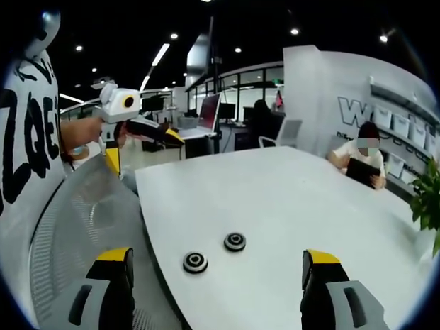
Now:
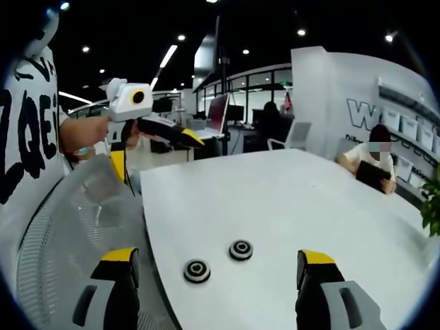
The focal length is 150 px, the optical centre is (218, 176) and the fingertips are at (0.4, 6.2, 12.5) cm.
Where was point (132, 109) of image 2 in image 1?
[123, 112]
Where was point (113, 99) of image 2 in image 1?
[106, 103]
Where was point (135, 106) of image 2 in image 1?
[126, 110]
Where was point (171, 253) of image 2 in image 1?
[170, 246]
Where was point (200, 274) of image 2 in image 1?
[198, 264]
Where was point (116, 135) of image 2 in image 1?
[109, 134]
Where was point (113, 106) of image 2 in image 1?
[106, 109]
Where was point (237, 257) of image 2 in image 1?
[231, 248]
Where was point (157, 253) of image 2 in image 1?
[156, 246]
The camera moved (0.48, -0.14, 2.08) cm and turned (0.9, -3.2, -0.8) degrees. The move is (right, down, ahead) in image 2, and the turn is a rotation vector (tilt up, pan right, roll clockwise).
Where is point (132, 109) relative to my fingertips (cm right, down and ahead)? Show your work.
Match in image 1: (123, 112)
Lens distortion: too large to triangulate
Depth by eye: about 20.1 cm
Right of the camera: about -14.3 cm
Down from the camera: about -11.0 cm
Offset = (right, down, depth) - fingertips = (-14.3, -11.0, 20.1) - (0.4, 6.2, 12.5) = (-14.7, -17.2, 7.6) cm
If I closed now, would that point be between the fingertips? no
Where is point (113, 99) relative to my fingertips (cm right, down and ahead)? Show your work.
Match in image 1: (106, 103)
Lens distortion: too large to triangulate
Depth by eye: about 18.2 cm
Right of the camera: about -17.6 cm
Down from the camera: about -12.8 cm
Offset = (right, down, depth) - fingertips = (-17.6, -12.8, 18.2) - (0.4, 6.2, 12.5) = (-18.0, -19.0, 5.7) cm
If I closed now, would that point be between the fingertips? no
